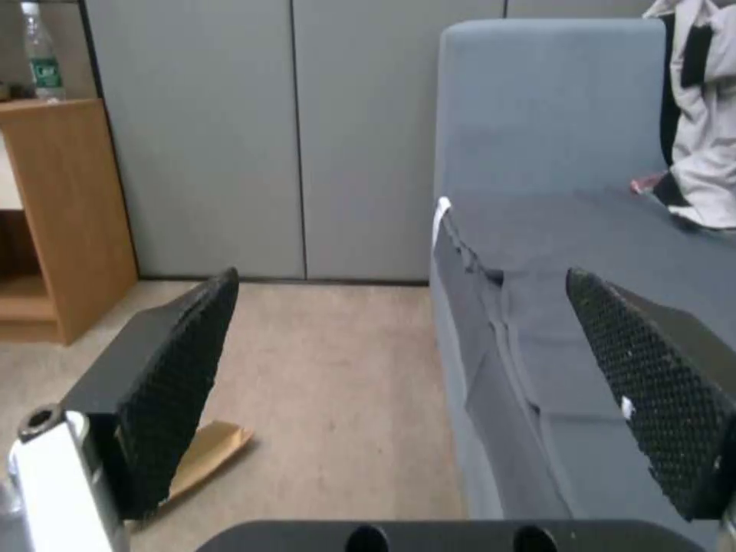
**What is the direct line distance between the spot at <633, 28> and the spot at <664, 87> in centimeters?**
12.2 centimetres

**Judge whether the spot at <165, 35> lies more than 150 centimetres away from the camera.**
no

**What's the depth of the spot at <170, 55> in this frame in centimeters?**
106.2 centimetres

**Any idea how far the spot at <425, 343> is from the spot at <57, 363> in centimeters?**
94.0 centimetres

**what's the real distance the spot at <165, 35> to the spot at <170, 55>
In centimeters, please.**
3.9 centimetres

**Guess how far the spot at <21, 400> is from the lens. In centimeters, please.**
83.0 centimetres

